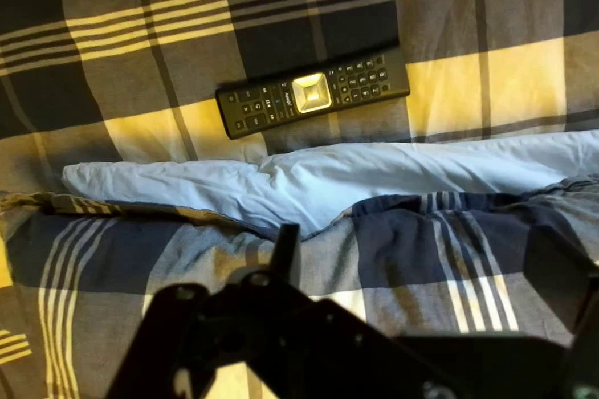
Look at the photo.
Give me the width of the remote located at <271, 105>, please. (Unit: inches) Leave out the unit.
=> 1.9
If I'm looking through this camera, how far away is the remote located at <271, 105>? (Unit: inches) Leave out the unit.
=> 16.2
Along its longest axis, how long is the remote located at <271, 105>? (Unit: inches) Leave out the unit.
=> 7.4
